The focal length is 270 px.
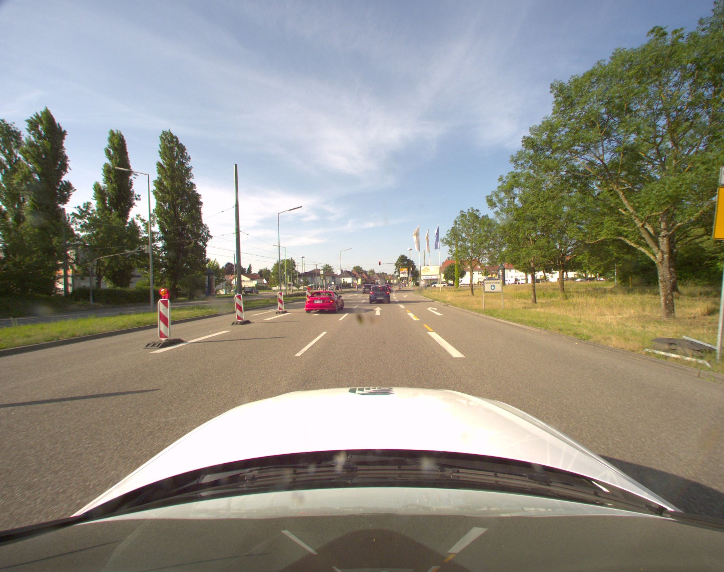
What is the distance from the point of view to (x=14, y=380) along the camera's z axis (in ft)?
14.9

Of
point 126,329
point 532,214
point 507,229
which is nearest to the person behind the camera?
point 126,329

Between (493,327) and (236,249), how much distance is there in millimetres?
18370

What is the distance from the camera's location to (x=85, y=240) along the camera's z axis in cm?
2579

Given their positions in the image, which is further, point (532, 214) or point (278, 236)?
point (278, 236)

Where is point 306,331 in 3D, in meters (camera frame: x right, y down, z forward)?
(-1.98, 1.53, 8.85)

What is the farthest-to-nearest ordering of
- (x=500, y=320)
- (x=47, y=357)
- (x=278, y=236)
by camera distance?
(x=278, y=236) → (x=500, y=320) → (x=47, y=357)

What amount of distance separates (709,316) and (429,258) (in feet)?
127

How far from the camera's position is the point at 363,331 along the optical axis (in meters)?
8.89

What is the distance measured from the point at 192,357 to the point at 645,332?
1154 centimetres

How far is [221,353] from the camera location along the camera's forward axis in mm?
6047

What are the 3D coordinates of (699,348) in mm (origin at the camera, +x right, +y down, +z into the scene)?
(5993, 1147, 4878)

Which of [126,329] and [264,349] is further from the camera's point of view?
[126,329]

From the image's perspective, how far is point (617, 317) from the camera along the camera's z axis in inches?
423

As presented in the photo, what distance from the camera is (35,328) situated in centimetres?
934

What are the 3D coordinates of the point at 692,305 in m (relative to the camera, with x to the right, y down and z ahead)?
(13.76, 0.88, 11.45)

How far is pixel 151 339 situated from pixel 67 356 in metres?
1.88

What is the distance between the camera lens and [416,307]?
18008mm

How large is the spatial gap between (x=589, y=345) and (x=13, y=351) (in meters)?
13.8

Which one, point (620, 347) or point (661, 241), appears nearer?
point (620, 347)

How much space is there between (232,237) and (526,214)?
769 inches

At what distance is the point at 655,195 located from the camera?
6362 millimetres

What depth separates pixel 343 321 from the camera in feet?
37.4
